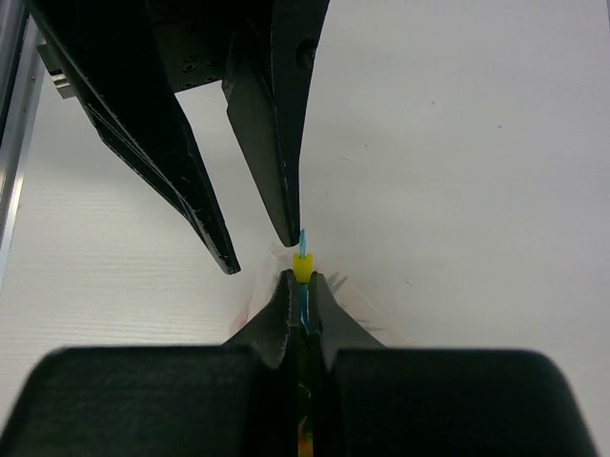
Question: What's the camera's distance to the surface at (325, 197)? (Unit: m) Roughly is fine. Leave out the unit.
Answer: 0.40

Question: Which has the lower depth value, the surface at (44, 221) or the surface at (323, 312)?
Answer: surface at (323, 312)

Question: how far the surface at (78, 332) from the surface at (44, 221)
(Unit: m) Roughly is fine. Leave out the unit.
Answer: 0.11

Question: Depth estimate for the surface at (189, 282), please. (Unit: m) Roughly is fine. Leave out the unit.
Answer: 0.36

